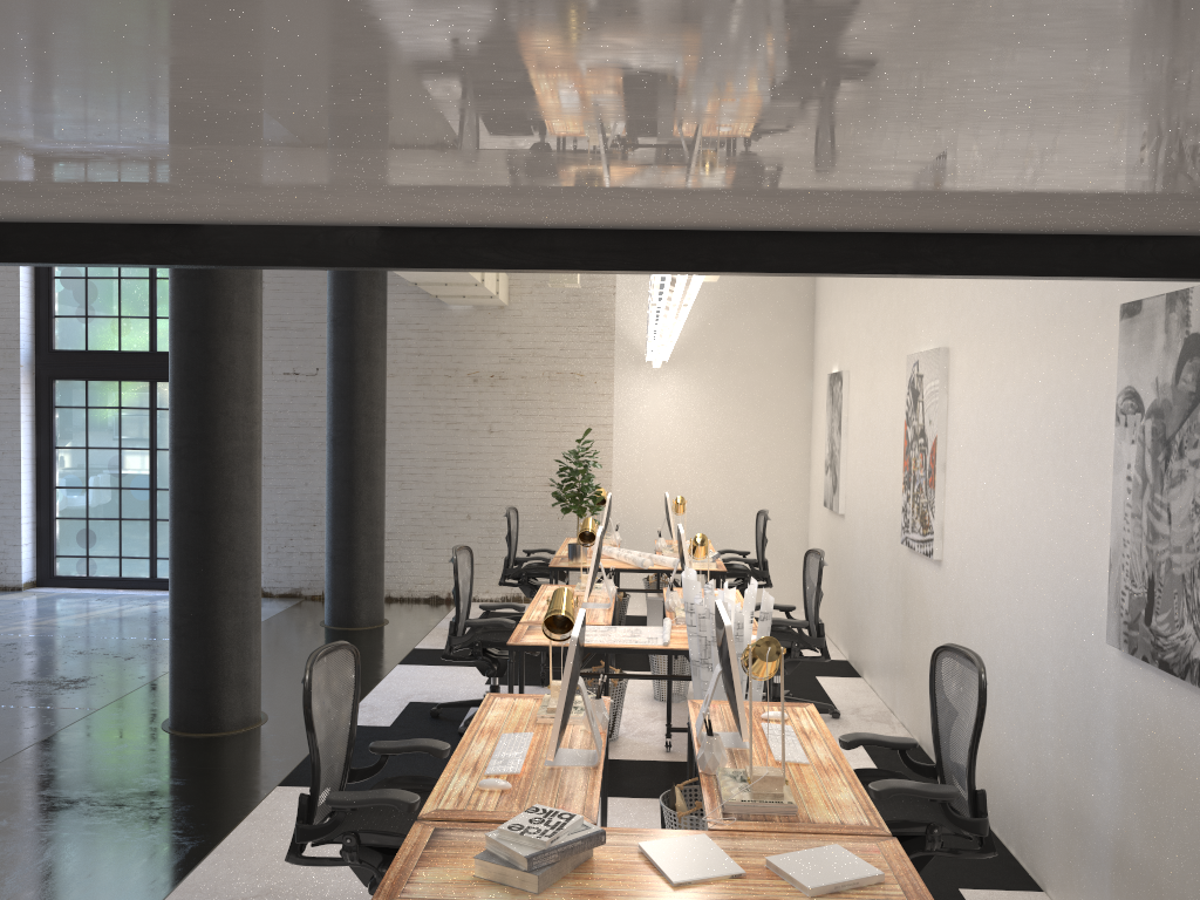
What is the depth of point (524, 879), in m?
2.699
